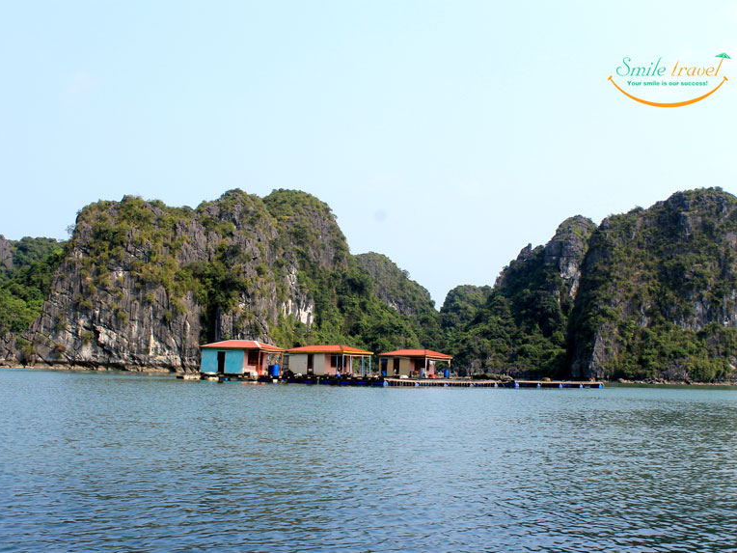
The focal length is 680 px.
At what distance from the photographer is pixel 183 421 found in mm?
24486

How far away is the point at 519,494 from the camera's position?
1394 cm

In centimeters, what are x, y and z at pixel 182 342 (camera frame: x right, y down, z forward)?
(-2170, 768, 7947)

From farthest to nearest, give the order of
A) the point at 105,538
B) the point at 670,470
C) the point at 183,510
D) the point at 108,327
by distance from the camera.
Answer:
the point at 108,327, the point at 670,470, the point at 183,510, the point at 105,538

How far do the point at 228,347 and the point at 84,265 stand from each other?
28.4 meters

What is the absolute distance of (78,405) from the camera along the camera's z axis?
29055 millimetres

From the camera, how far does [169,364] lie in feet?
258

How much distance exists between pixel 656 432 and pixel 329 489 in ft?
56.3

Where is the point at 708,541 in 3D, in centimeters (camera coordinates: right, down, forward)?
(540, 421, 1083)

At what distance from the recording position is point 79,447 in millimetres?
17654

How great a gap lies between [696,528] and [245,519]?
7.66 meters

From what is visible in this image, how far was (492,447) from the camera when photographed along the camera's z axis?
67.2ft

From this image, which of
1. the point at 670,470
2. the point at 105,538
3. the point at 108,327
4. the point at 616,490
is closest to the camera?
the point at 105,538

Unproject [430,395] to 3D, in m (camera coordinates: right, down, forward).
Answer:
(4.32, 8.26, 47.36)

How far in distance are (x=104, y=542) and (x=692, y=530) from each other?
30.9ft

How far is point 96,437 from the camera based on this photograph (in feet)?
63.8

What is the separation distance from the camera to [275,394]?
41.8 meters

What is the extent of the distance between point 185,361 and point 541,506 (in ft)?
233

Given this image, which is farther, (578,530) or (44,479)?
(44,479)

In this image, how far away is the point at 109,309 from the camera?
76.7 meters

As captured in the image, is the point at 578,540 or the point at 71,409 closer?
the point at 578,540

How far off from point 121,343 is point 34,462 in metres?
64.4
